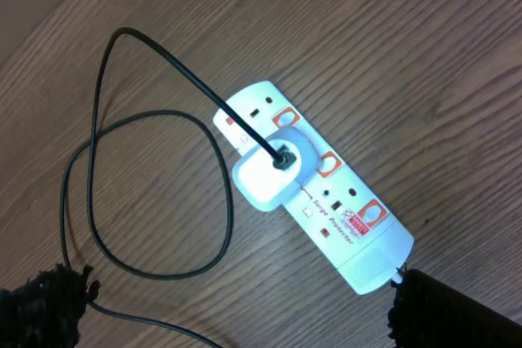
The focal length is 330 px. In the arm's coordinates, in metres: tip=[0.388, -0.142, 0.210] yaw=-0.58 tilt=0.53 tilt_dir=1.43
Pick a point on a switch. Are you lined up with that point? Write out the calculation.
Switch: at (329, 164)
Where the gripper would land: (297, 217)
Error right in the image ≈ 0.027 m
Error up in the image ≈ 0.045 m
Image right, in the arm's axes = (cos(yaw), sin(yaw)) = (cos(-0.58), sin(-0.58)) = (0.836, -0.548)
Image up, in the arm's axes = (-sin(yaw), cos(yaw)) = (0.548, 0.836)
Move = error right × image right + error up × image up = 0.027 × (0.836, -0.548) + 0.045 × (0.548, 0.836) = (0.047, 0.023) m
Goal = tip + move = (0.388, -0.142) + (0.047, 0.023) = (0.435, -0.119) m
Length of the move = √(0.047² + 0.023²) = 0.052 m
Lined up (within 0.02 m)? 0.052 ≥ 0.02, so no
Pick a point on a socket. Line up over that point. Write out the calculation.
Socket: at (352, 242)
Where the gripper would land: (297, 217)
Error right in the image ≈ 0.045 m
Error up in the image ≈ -0.019 m
Image right, in the arm's axes = (cos(yaw), sin(yaw)) = (cos(-0.58), sin(-0.58)) = (0.836, -0.548)
Image up, in the arm's axes = (-sin(yaw), cos(yaw)) = (0.548, 0.836)
Move = error right × image right + error up × image up = 0.045 × (0.836, -0.548) + (-0.019) × (0.548, 0.836) = (0.027, -0.041) m
Goal = tip + move = (0.388, -0.142) + (0.027, -0.041) = (0.415, -0.183) m
Length of the move = √(0.027² + (-0.041)²) = 0.049 m
Lined up before moving (within 0.02 m)? 0.049 ≥ 0.02, so no
